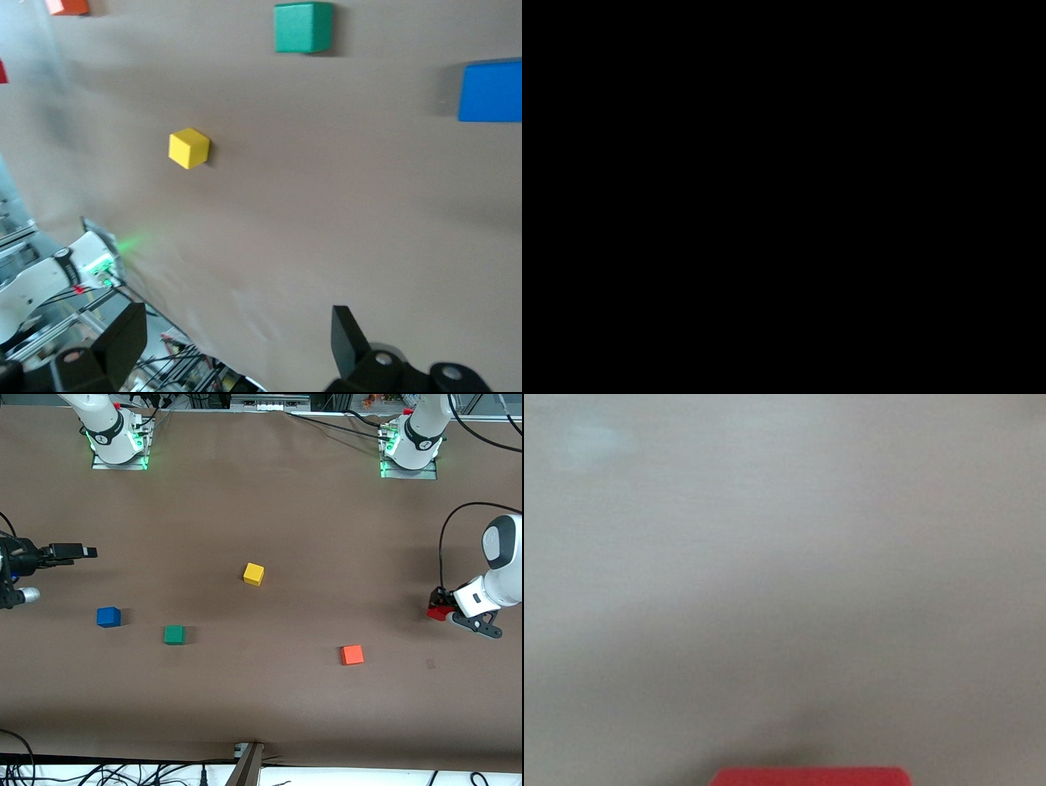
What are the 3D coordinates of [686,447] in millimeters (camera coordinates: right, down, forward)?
(-36, -52, 252)

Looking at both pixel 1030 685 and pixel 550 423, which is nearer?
pixel 550 423

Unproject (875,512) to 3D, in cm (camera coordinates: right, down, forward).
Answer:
(3.6, -3.0, 25.9)

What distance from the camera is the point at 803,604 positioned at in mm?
258

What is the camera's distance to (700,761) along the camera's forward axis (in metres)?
0.256

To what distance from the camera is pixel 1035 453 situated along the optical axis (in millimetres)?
265

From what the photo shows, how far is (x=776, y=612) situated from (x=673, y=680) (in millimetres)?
47

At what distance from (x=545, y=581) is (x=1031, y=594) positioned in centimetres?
19.1

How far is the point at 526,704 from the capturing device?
0.249 m

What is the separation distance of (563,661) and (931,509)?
15.3 cm

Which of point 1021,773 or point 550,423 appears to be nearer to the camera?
point 550,423

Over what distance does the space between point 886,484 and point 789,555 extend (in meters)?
0.047

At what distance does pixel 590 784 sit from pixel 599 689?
0.037 metres

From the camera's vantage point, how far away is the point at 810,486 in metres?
0.257

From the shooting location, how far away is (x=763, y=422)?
25.4 centimetres

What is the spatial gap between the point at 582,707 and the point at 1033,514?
0.195 m

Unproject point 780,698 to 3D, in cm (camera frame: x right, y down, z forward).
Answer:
(-0.2, 4.3, 25.8)

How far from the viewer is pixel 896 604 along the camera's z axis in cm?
26.1

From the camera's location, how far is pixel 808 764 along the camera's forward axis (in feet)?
0.853

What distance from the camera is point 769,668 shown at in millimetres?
257
